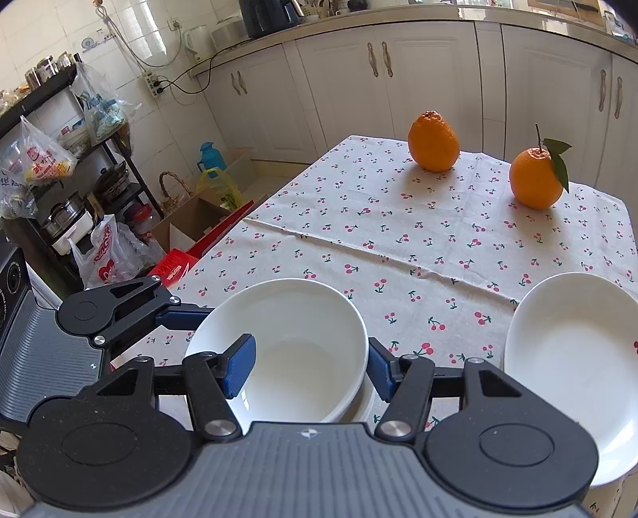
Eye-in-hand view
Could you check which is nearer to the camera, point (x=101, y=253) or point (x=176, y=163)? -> point (x=101, y=253)
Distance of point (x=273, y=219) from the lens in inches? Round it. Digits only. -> 17
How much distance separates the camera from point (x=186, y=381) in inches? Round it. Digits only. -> 3
